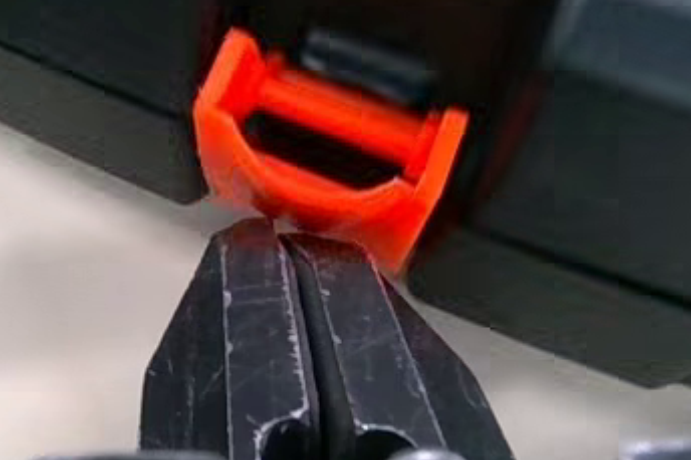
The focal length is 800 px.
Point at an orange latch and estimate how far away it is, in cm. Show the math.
Location: (382, 215)
Opposite edges: (196, 107), (440, 194)
Size in the image = √((440 − 196)² + (194 − 107)²) = 259 px
Real size ≈ 2.8 cm
Distance from the camera = focal length × real size ÷ size in the image = 800 × 2.8 ÷ 259 = 8.6 cm
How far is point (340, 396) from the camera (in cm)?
6.3
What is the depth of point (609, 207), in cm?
8.4
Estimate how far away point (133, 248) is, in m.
0.133
